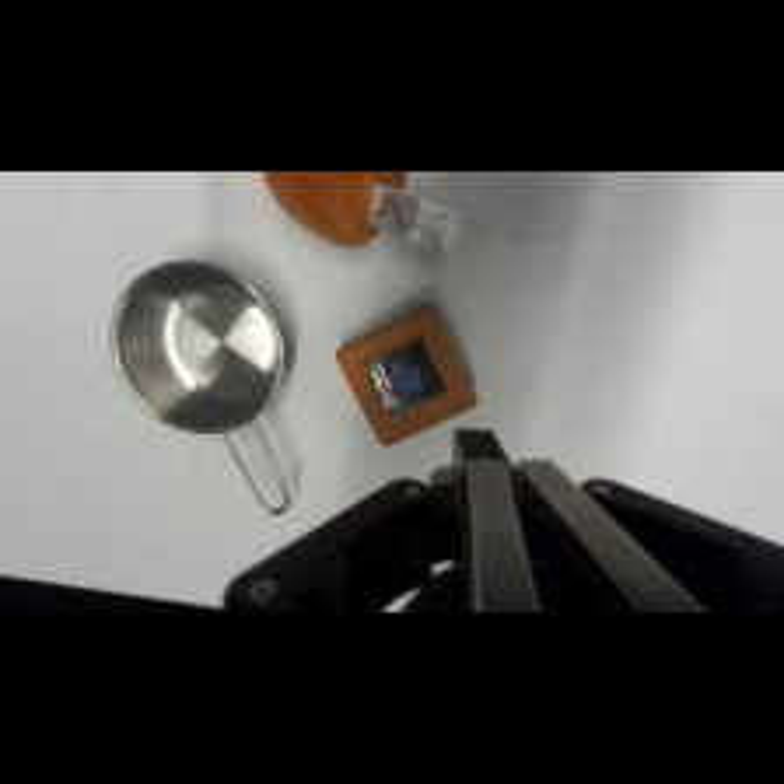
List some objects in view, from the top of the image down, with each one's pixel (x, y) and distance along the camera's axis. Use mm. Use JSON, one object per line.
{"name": "orange plush toy", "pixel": [330, 204], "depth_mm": 283}
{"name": "orange square coaster", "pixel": [428, 327], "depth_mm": 337}
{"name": "stainless steel measuring cup", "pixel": [194, 344], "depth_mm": 379}

